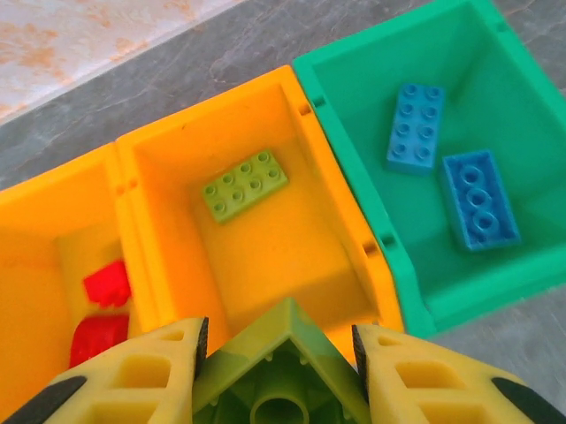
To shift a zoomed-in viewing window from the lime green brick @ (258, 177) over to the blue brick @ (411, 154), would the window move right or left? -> Right.
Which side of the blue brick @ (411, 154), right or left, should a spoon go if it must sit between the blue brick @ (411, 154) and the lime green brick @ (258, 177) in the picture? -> Left.
